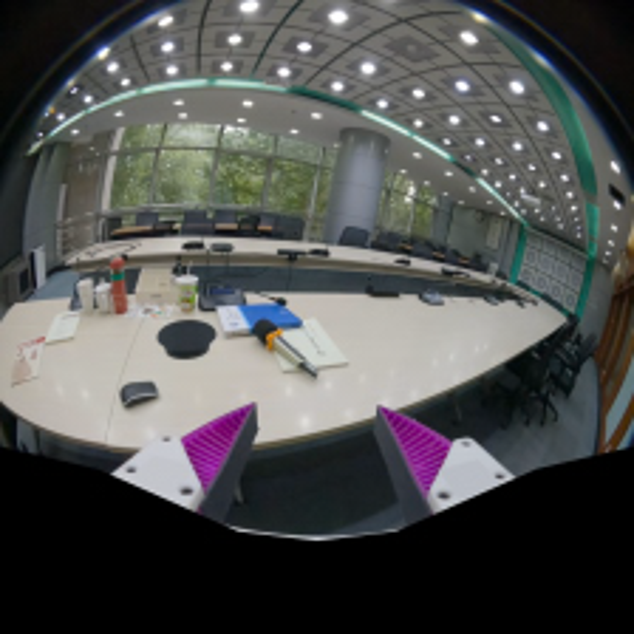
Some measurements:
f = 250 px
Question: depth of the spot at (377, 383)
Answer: 702 millimeters

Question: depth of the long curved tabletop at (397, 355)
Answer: 875 millimeters

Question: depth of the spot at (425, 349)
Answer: 945 millimeters

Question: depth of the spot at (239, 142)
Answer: 4484 millimeters

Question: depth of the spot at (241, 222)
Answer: 3135 millimeters

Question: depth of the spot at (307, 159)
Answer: 5382 millimeters

